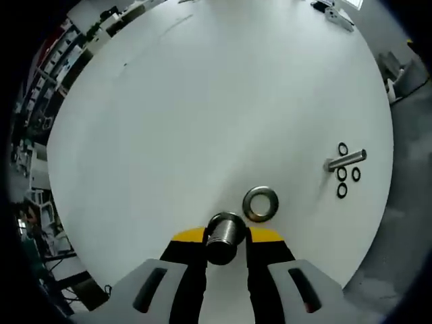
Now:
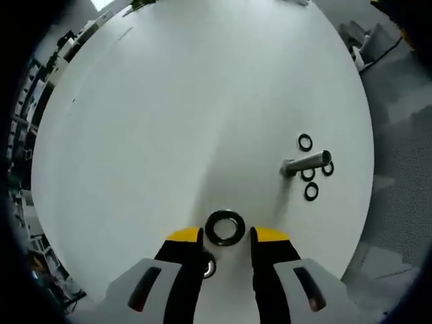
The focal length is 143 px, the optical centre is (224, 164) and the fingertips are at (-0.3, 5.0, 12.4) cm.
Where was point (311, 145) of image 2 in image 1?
[347, 152]
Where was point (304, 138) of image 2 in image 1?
[341, 146]
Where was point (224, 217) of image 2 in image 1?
[261, 192]
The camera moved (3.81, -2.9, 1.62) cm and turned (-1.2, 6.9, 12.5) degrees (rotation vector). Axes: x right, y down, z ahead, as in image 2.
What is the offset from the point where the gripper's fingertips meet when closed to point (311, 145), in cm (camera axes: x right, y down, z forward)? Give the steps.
In image 1: (347, 152)
Lens distortion: too large to triangulate
Depth: about 13.2 cm
Right of the camera: about 9.3 cm
Down from the camera: about -2.0 cm
From the fingertips = (right, down, depth) - fingertips = (9.3, -2.0, 13.2) - (-0.3, 5.0, 12.4) = (9.6, -7.0, 0.8) cm
Between the fingers? no
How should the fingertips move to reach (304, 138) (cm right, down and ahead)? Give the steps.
In image 1: (341, 146)
Lens distortion: too large to triangulate
Depth: about 13.3 cm
Right of the camera: about 8.4 cm
Down from the camera: about -2.7 cm
From the fingertips = (right, down, depth) - fingertips = (8.4, -2.7, 13.3) - (-0.3, 5.0, 12.4) = (8.7, -7.7, 0.9) cm
Between the fingers? no
